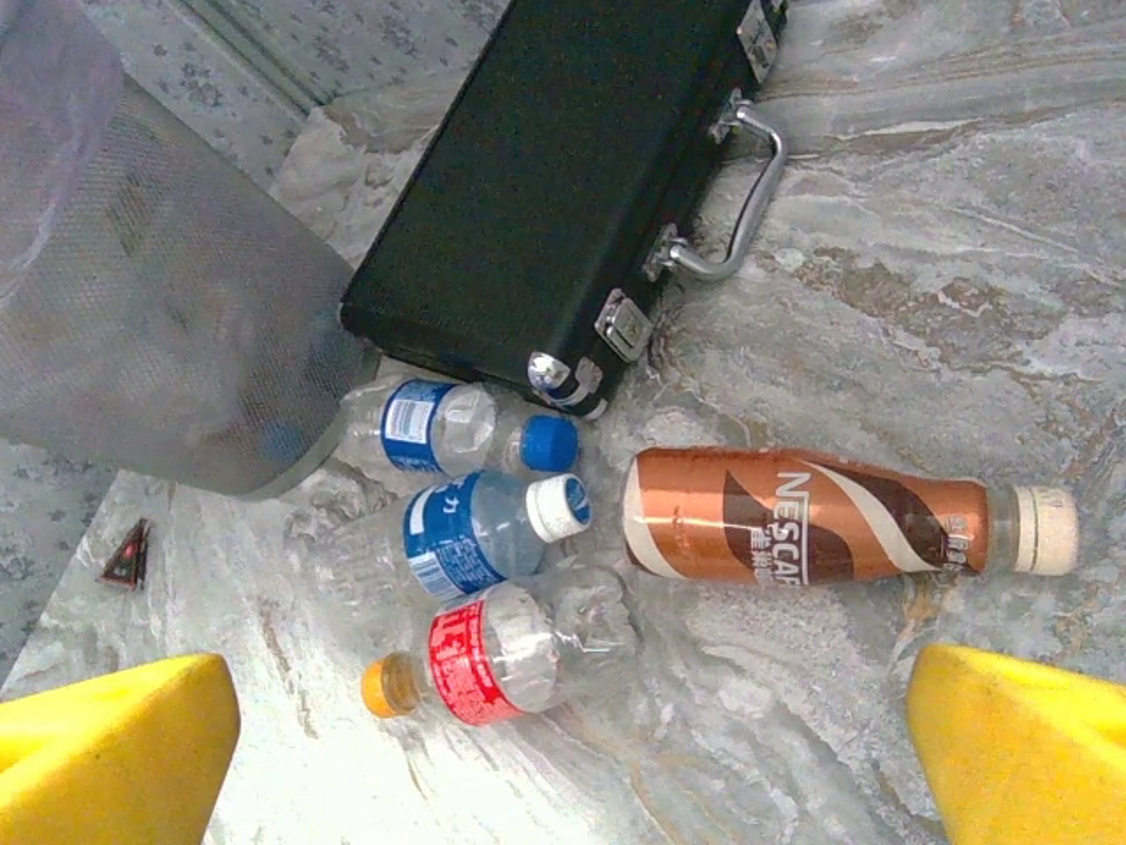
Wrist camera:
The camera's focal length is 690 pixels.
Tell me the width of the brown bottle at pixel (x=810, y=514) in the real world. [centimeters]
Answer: 4.5 centimeters.
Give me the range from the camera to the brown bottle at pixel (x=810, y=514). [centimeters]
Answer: 25.9 centimeters.
